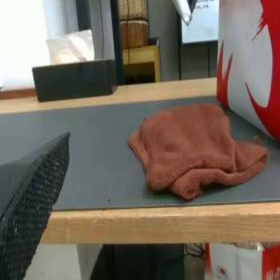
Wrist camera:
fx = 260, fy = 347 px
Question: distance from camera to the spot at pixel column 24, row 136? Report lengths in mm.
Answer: 484 mm

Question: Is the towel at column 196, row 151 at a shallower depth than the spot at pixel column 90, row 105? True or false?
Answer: true

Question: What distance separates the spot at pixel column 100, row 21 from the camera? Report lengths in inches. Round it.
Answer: 47 in

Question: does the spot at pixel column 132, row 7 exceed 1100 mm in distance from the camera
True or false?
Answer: true

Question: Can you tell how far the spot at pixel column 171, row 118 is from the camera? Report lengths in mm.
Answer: 342 mm

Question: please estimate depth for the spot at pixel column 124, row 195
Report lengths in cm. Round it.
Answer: 27 cm

